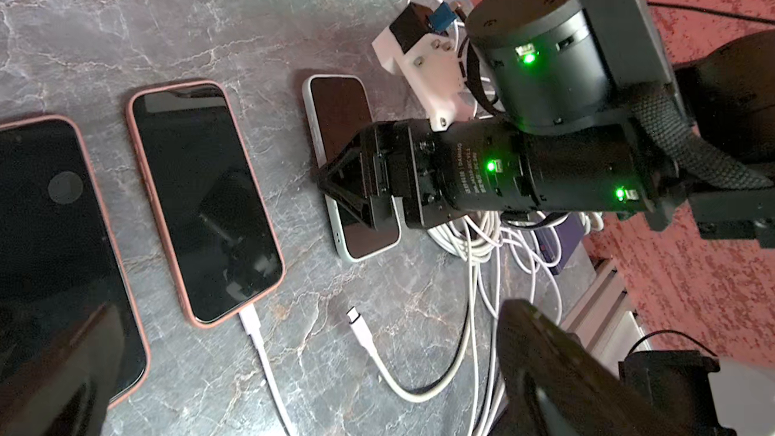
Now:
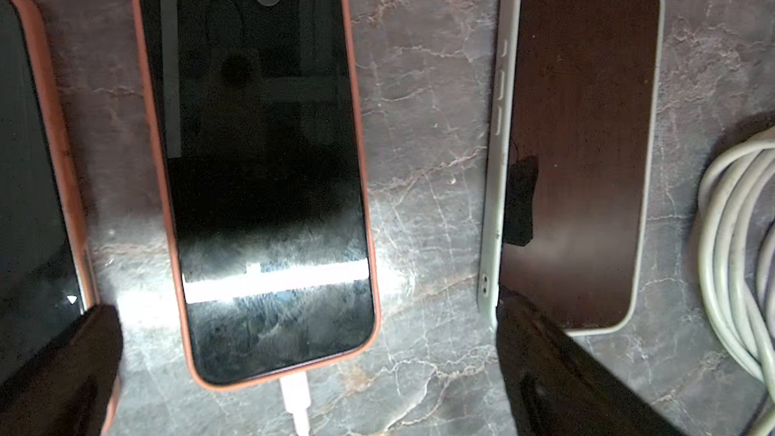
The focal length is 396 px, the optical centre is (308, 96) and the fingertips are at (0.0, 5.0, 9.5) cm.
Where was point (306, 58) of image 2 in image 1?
[215, 140]
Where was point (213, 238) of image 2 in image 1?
[189, 236]
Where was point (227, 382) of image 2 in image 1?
[212, 319]
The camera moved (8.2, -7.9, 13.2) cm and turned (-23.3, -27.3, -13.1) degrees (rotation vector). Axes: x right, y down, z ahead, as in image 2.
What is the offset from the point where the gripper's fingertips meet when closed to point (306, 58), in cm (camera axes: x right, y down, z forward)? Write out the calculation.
Same point in image 1: (215, 140)
Lens distortion: small
Without the rotation = (215, 140) rotated by (23.3, 27.3, 13.1) degrees = (420, -28)
Disparity in x = 420 - 306 = 114 px
Pixels from centre = 420 - 308 = 112 px
Depth = (focal length * move right - pixels from centre * move ahead) / disparity = (396 * 8.2 - 112 * 13.2) / 114 = (3247.2 - 1478.4) / 114 = 1768.8 / 114 = 15.5 cm
Right of the camera = (x - centre x) * depth / focal length = (306 - 308) * 15.5 / 396 = -0.1 cm
Down from the camera = (y - centre y) * depth / focal length = (58 - 96) * 15.5 / 396 = -1.5 cm
From the fingertips = (right, down, depth) - fingertips = (-0.1, -1.5, 15.5) - (0.0, 5.0, 9.5) = (-0.1, -6.5, 6.0) cm
Would closing now pinch that exact spot? no
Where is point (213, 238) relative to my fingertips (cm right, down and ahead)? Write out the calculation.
Same point in image 1: (189, 236)
Lens distortion: small
Without the rotation = (189, 236) rotated by (23.3, 27.3, 13.1) degrees = (376, 59)
Disparity in y = 59 - 238 = -179 px
Pixels from centre = 59 - 96 = -37 px
Depth = (focal length * move down - pixels from centre * move ahead) / disparity = (396 * (-7.9) - (-37) * 13.2) / (-179) = (-3128.4 - (-488.4)) / (-179) = -2640 / (-179) = 14.7 cm
Right of the camera ~ -3.6 cm
Down from the camera ~ 5.0 cm
From the fingertips = (right, down, depth) - fingertips = (-3.6, 5.0, 14.7) - (0.0, 5.0, 9.5) = (-3.6, 0.0, 5.2) cm
Would closing now pinch that exact spot? no
